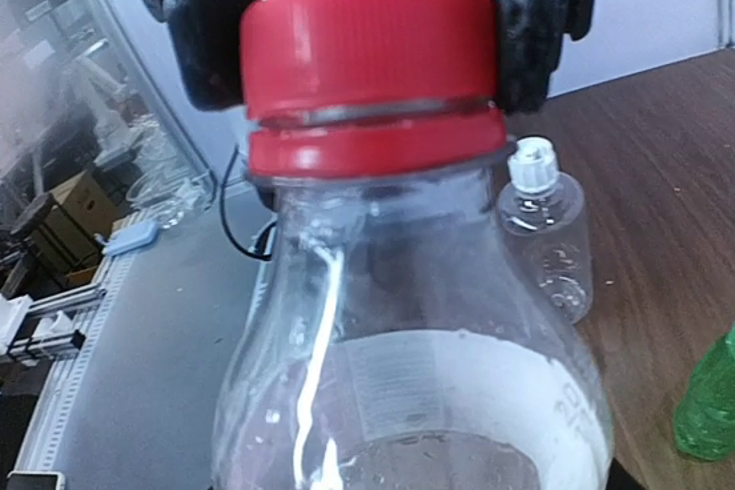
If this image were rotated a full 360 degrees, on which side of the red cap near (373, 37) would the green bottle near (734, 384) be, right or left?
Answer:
Right.
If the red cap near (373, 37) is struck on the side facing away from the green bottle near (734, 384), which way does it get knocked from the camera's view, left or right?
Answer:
Right.
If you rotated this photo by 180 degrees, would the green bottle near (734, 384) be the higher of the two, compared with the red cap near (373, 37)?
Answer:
Yes.
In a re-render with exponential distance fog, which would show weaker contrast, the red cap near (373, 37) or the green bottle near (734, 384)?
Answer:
The green bottle.
